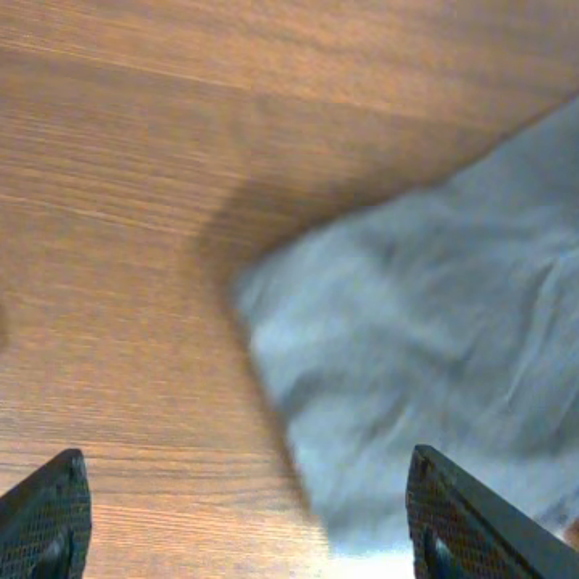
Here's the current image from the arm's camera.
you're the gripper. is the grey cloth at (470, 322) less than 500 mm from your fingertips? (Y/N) Y.
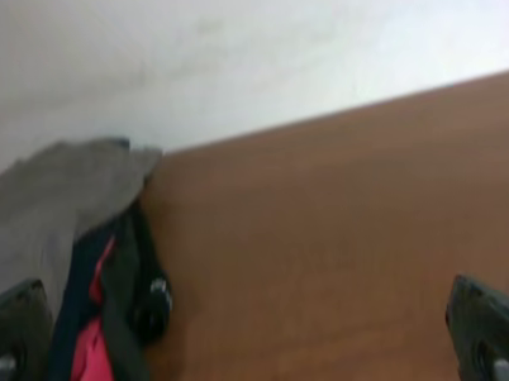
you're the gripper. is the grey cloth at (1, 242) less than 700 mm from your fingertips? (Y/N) Y.
